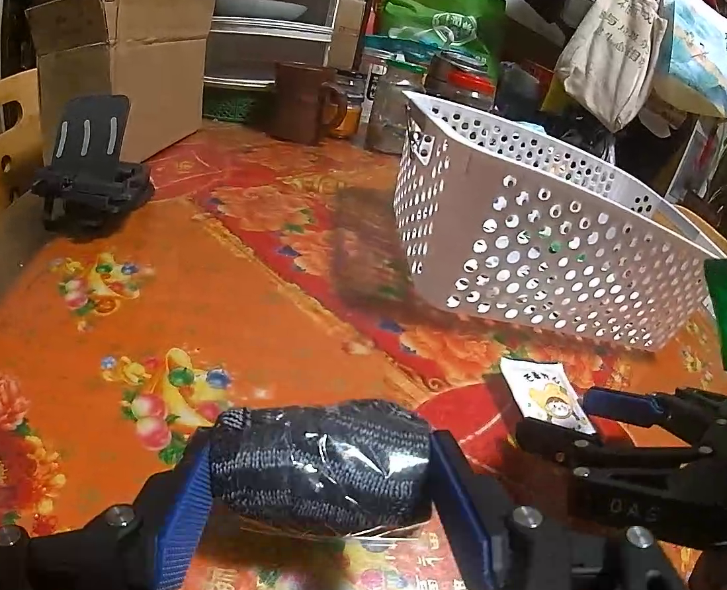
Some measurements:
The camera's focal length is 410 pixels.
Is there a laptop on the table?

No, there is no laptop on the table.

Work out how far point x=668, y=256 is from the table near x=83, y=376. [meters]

roughly 0.380 m

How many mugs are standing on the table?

There is one mug on the table.

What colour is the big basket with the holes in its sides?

White, or pale pinkish white

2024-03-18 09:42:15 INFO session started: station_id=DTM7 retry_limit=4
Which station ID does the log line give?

DTM7

